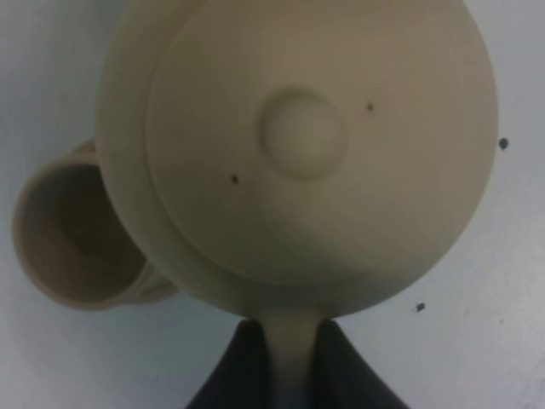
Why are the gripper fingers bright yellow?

The gripper fingers aren't yellow; they're dark, nearly black.

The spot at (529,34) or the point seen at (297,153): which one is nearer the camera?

point seen at (297,153)

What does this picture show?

A large, round beige object with a raised knob in the middle is seen from above over a pale surface, with a hollow, cup-like brownish form beside it and dark gripper fingers at the bottom edge.

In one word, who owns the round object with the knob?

Unknown

